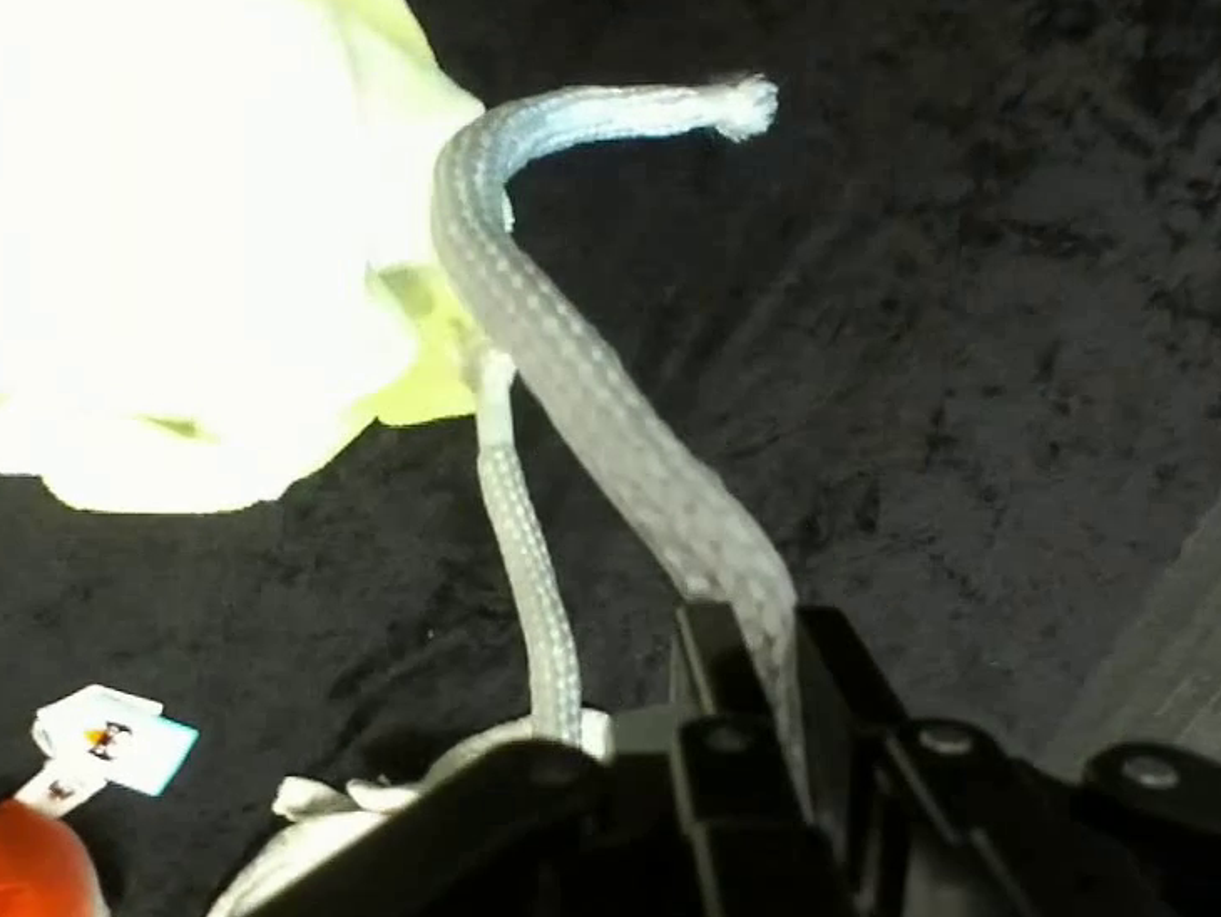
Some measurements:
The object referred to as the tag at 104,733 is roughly 54 millimetres long.
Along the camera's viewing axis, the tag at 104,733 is 452 millimetres out.
